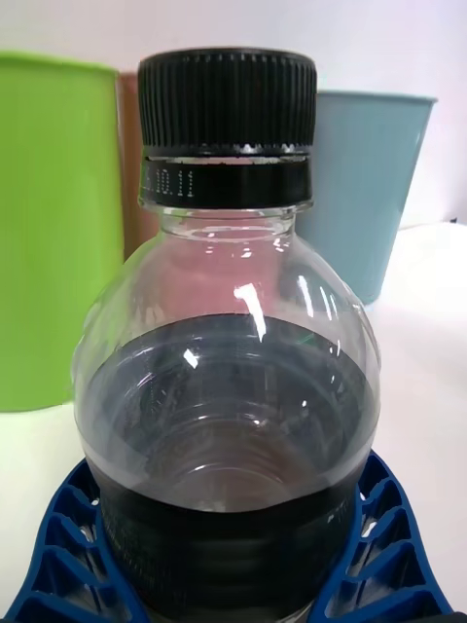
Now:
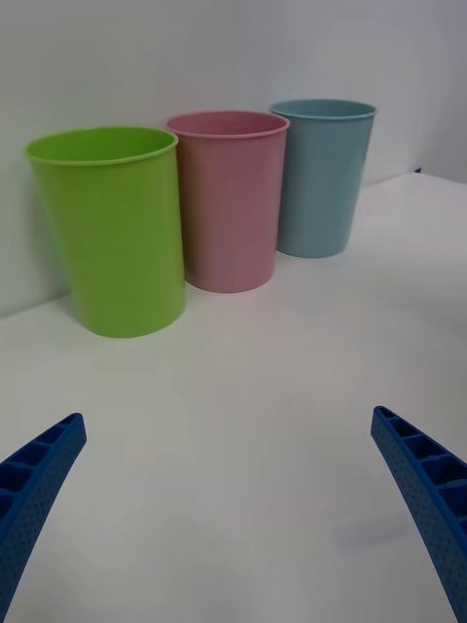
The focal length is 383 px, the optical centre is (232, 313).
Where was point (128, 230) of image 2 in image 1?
out of view
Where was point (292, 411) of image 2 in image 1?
out of view
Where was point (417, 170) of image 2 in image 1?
[453, 220]
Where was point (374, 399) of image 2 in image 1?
out of view
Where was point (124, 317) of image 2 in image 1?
out of view
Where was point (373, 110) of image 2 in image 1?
[429, 101]
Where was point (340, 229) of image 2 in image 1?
[374, 267]
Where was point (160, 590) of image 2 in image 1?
out of view
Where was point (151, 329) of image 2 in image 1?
[48, 400]
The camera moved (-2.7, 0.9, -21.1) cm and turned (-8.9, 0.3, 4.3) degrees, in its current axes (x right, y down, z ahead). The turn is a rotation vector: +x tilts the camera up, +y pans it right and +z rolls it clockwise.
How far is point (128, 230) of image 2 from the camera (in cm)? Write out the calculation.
Same point in image 1: out of view, so can't triangulate
Estimated depth ≈ 40.7 cm
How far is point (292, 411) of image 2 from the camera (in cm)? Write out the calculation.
Same point in image 1: out of view, so can't triangulate
Estimated depth ≈ 38.9 cm
